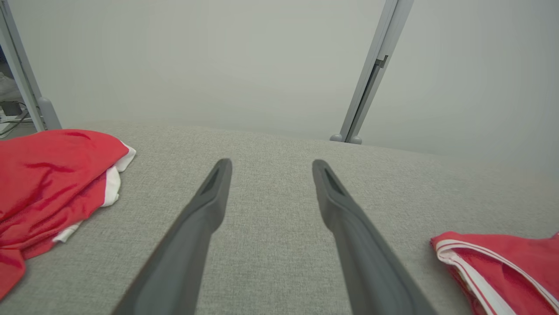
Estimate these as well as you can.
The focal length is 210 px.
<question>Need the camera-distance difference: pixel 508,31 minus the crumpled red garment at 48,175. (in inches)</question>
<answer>In this image, pixel 508,31 is behind the crumpled red garment at 48,175 by roughly 12.8 inches.</answer>
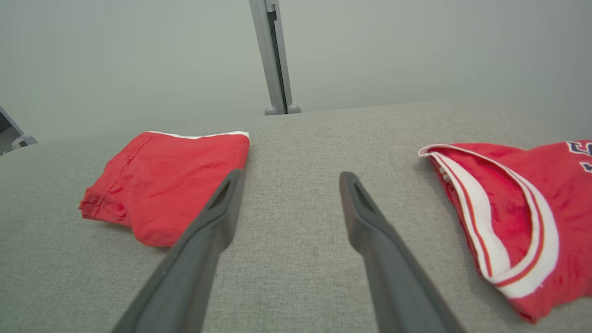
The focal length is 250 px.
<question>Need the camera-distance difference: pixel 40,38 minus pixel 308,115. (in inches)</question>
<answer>In this image, pixel 40,38 is behind pixel 308,115 by roughly 8.1 inches.</answer>
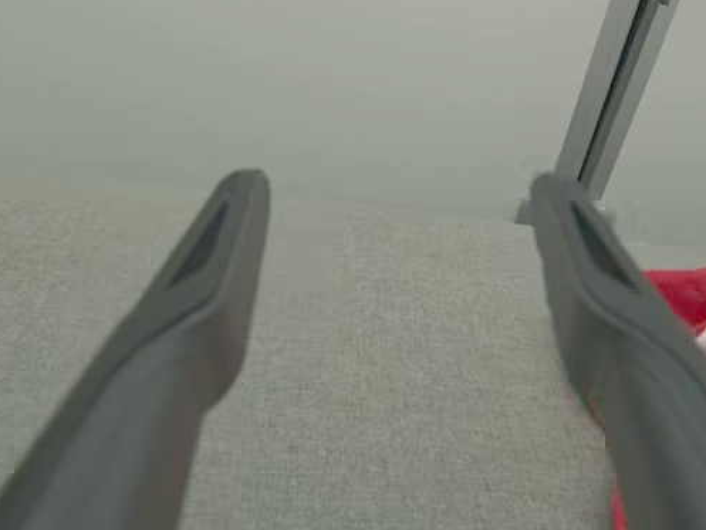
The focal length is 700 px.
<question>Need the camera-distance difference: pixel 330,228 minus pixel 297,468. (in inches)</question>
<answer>In this image, pixel 330,228 is behind pixel 297,468 by roughly 5.7 inches.</answer>
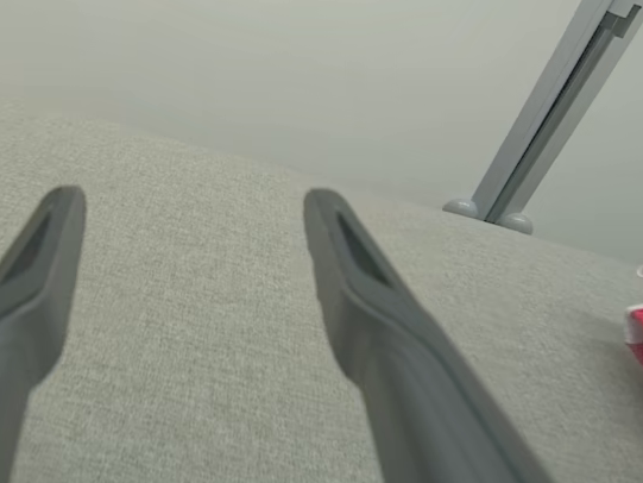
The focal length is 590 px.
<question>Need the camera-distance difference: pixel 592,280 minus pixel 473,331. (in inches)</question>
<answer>In this image, pixel 592,280 is behind pixel 473,331 by roughly 4.1 inches.</answer>
